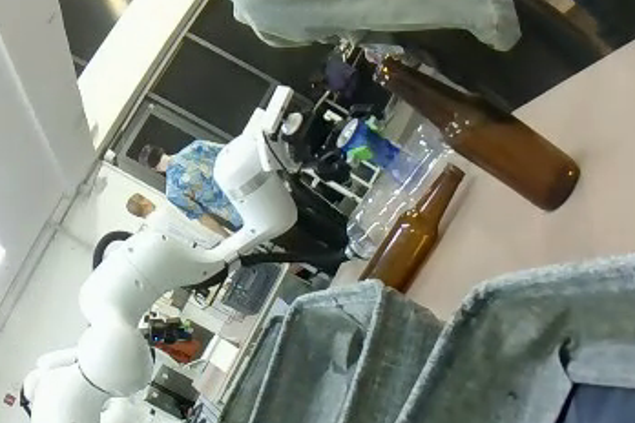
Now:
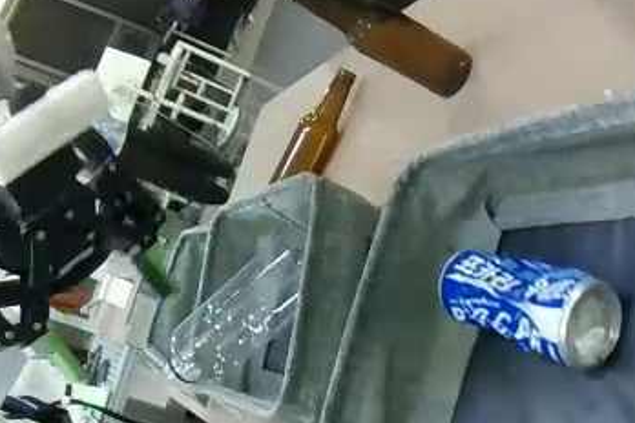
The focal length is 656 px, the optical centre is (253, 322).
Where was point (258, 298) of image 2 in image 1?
[326, 397]
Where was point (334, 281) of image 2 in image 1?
[383, 408]
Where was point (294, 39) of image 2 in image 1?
hidden
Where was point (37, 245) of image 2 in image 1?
moved
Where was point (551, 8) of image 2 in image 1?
out of view
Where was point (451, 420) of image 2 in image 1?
out of view
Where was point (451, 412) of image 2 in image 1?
out of view
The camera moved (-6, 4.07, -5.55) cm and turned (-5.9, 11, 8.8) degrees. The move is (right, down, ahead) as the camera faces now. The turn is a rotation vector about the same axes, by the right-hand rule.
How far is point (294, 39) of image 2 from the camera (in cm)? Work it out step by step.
In image 1: hidden, so can't triangulate
Depth: about 436.0 cm
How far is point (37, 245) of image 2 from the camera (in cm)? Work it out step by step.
In image 1: it moved, so can't triangulate
Depth: about 38.8 cm
